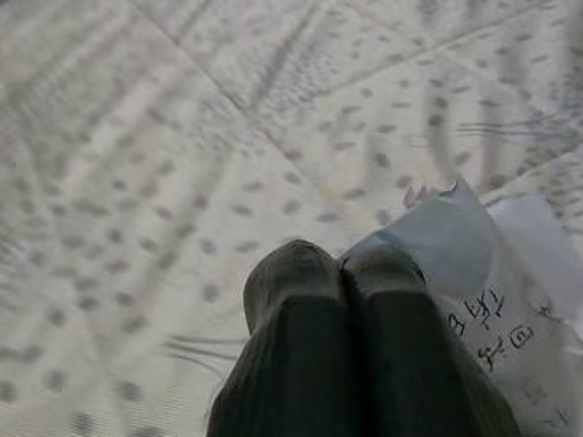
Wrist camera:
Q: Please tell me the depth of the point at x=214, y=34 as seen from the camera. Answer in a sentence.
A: The depth at the point at x=214, y=34 is 36.0 cm.
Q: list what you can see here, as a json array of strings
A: ["patterned cloth", "paper with handwriting", "dark gripper fingers"]
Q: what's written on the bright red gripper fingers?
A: the fingers are dark grey or black, not red, and no writing shows on them
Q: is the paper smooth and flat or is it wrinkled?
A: wrinkled, with a torn edge
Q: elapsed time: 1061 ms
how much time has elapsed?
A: 1061 ms
